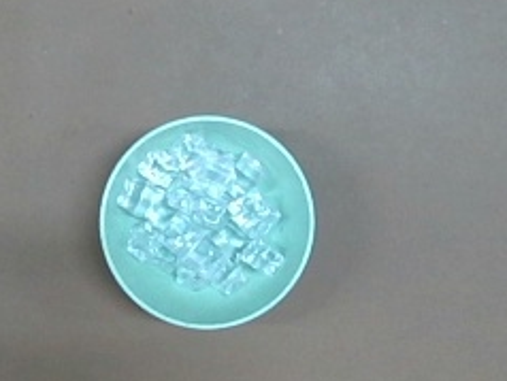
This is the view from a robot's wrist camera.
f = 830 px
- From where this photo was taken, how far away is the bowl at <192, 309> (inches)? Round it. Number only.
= 21
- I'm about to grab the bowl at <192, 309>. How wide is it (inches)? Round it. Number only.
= 5
